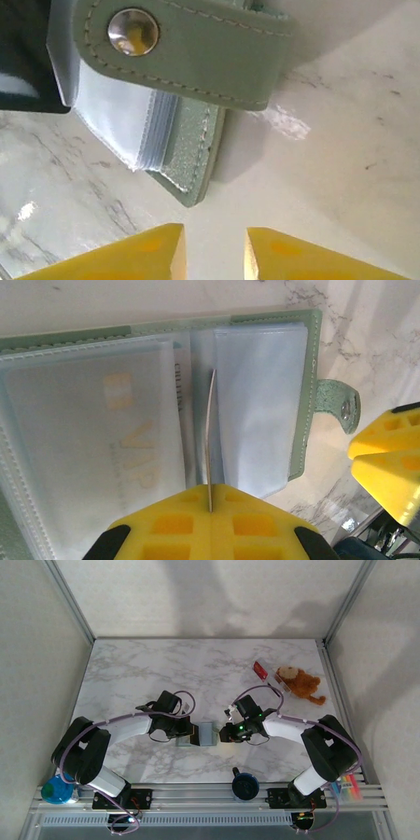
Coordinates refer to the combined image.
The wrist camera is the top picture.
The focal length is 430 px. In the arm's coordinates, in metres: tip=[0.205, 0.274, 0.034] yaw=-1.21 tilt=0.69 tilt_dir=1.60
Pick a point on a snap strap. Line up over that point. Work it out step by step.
Snap strap: pixel (181, 53)
Going straight down, the gripper lands at: (273, 203)
Offset right in the picture ≈ -0.001 m
Offset up in the picture ≈ 0.043 m
Picture right, in the arm's axes = (cos(yaw), sin(yaw)) = (cos(-1.21), sin(-1.21)) = (0.353, -0.936)
Picture up, in the arm's axes = (-sin(yaw), cos(yaw)) = (0.936, 0.353)
Move = offset right · picture right + offset up · picture up = -0.001 · (0.353, -0.936) + 0.043 · (0.936, 0.353) = (0.040, 0.016) m
New position = tip + move = (0.205, 0.274) + (0.040, 0.016) = (0.245, 0.290) m
Length of the move = √(0.040² + 0.016²) = 0.043 m
Lined up to begin with (within 0.02 m)? 0.043 ≥ 0.02, so no
